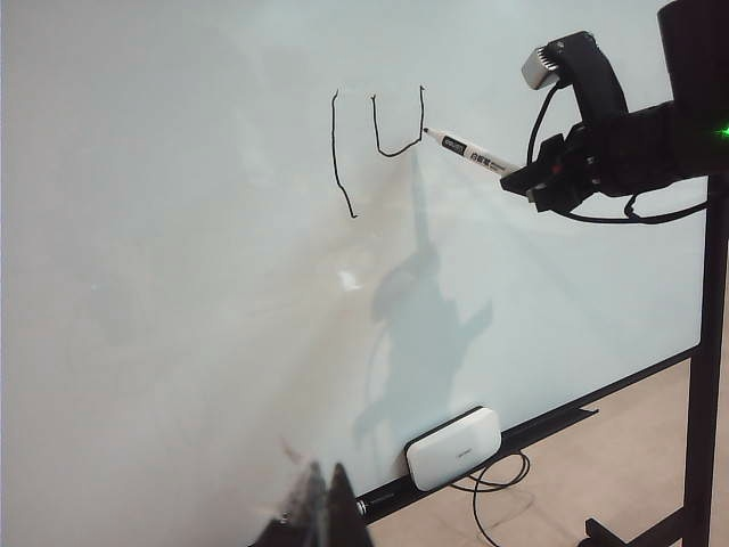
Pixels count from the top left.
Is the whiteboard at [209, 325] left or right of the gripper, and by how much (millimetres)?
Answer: Estimate: 153 mm to the left.
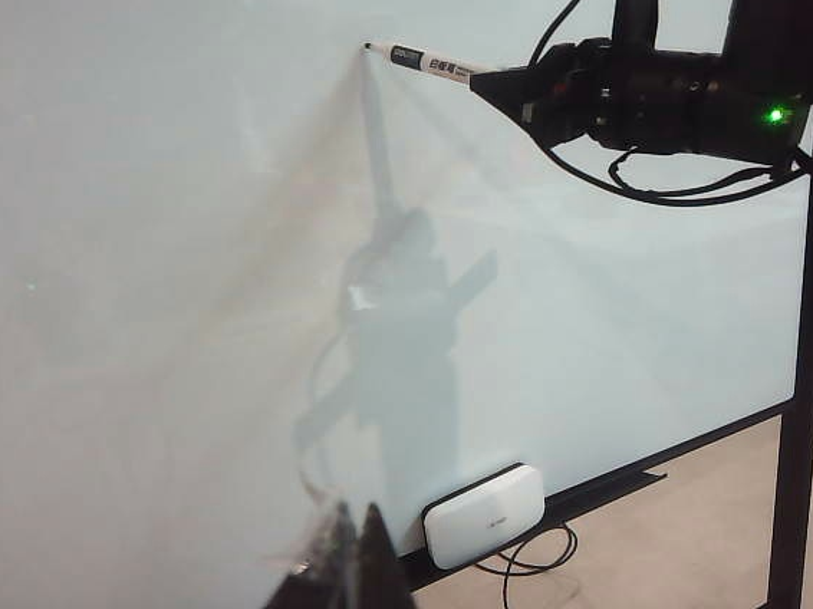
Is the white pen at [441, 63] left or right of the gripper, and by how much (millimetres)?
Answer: Estimate: 23 mm to the right.
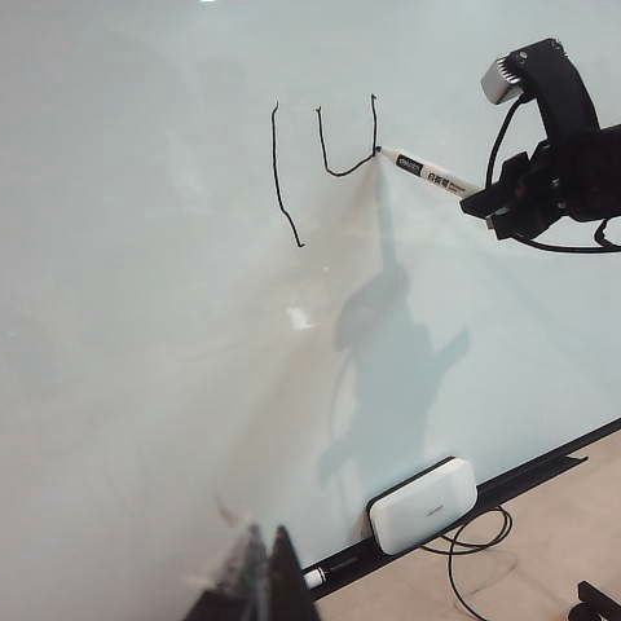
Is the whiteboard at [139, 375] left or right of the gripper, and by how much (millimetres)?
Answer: Estimate: 150 mm to the left.
